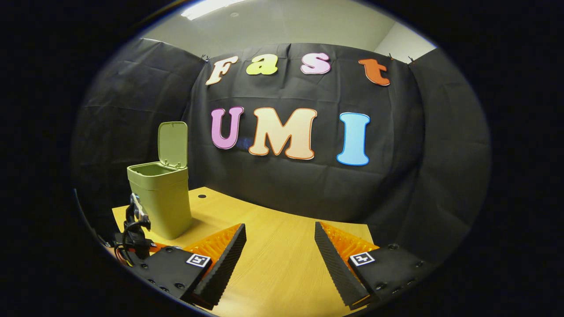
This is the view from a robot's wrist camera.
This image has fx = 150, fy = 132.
(1) What's the camera depth reading for the point at column 183, row 157?
[a] 22.9 cm
[b] 49.2 cm
[c] 105.7 cm
[d] 10.7 cm
Solution: b
(2) Can you tell how far the point at column 301, row 141 is from the camera?
[a] 150.1 cm
[b] 73.7 cm
Solution: b
(3) depth of the point at column 279, row 246
[a] 22.8 cm
[b] 49.7 cm
Solution: b
(4) depth from camera for the point at column 187, row 185
[a] 97.0 cm
[b] 48.4 cm
Solution: b
